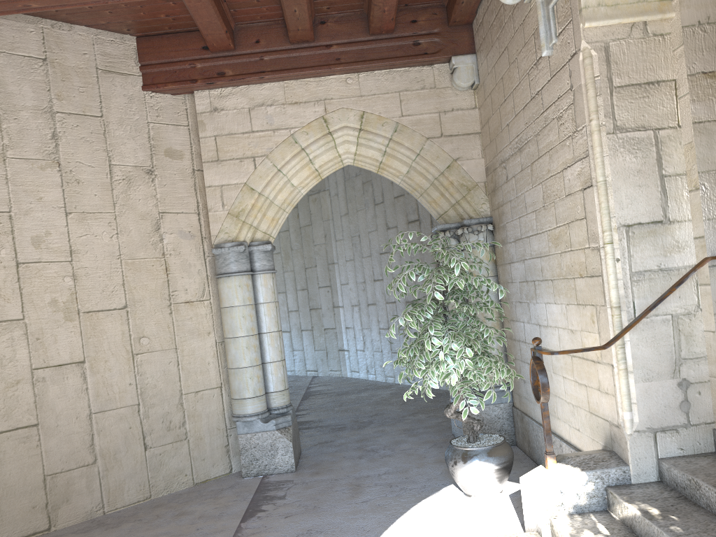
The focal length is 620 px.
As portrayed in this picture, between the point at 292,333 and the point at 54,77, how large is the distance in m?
6.83

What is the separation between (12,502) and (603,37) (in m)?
4.12

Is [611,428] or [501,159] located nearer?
[611,428]

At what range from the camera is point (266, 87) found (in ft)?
15.4

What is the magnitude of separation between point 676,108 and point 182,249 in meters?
3.38

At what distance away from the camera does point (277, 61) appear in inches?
180

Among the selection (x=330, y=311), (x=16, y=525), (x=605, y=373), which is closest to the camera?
(x=605, y=373)

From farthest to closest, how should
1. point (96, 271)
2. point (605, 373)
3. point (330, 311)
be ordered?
point (330, 311)
point (96, 271)
point (605, 373)

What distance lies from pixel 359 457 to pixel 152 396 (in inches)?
64.2

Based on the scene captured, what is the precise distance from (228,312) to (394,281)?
1524mm

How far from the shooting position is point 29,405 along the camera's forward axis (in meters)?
3.89

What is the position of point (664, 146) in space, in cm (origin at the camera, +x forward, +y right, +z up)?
(271, 134, 66)

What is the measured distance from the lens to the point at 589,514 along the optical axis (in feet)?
8.82

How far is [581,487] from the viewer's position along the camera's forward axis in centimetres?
272

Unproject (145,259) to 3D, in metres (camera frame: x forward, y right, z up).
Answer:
(4.46, -1.53, 0.27)

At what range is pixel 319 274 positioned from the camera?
9.91 metres

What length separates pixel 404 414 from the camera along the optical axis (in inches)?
247

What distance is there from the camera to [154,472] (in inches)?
173

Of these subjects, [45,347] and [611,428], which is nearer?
[611,428]

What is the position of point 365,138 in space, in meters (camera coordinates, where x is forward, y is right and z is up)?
(4.71, 0.06, 1.21)

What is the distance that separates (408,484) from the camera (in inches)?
159

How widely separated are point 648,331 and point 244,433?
9.81 feet

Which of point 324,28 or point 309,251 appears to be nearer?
point 324,28
